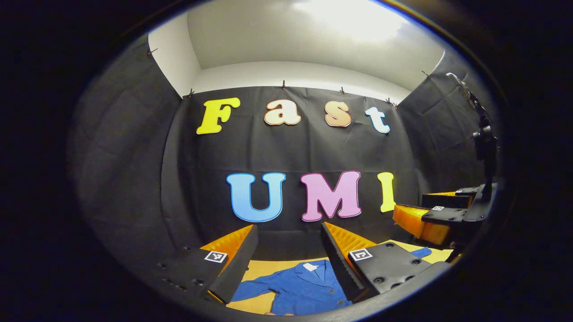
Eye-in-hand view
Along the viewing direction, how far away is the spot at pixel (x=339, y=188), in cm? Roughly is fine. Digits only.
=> 75
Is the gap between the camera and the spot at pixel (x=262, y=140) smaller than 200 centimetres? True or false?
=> true
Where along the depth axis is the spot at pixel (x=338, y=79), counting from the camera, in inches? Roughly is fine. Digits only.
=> 46
